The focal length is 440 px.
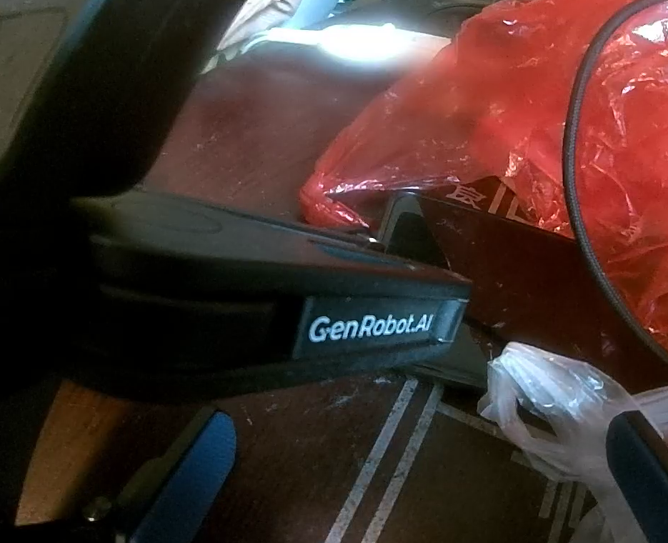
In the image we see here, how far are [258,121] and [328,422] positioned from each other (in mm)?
177

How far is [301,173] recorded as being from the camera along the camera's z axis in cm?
21.0

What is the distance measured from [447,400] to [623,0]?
156 millimetres

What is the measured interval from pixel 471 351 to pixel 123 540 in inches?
4.45

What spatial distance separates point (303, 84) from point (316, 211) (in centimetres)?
13.3

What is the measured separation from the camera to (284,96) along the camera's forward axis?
258mm

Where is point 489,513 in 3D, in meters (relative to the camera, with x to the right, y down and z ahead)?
(0.042, 0.069, 0.105)

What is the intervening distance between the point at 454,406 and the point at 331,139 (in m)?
0.156

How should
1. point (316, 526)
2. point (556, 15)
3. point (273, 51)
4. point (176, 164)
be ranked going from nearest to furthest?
point (316, 526) → point (556, 15) → point (176, 164) → point (273, 51)

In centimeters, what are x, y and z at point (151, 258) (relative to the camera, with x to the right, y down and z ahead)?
(-2.0, -0.2, 4.4)

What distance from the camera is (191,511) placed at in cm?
8.6

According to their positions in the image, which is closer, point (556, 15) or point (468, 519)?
point (468, 519)

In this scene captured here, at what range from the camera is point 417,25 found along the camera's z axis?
357mm

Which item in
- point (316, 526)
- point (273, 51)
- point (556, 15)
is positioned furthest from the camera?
point (273, 51)

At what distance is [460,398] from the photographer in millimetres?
130

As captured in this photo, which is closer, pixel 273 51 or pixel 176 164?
pixel 176 164

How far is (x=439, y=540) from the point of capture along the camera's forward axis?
0.101 m

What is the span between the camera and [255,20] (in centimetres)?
30.4

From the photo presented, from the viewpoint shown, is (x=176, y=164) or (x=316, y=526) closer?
(x=316, y=526)

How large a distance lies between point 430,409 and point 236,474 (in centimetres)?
6.1

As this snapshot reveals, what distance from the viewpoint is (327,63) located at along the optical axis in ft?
0.968

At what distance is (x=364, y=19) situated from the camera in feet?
1.195

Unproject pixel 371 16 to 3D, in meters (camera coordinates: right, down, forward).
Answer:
(0.025, -0.243, 0.370)
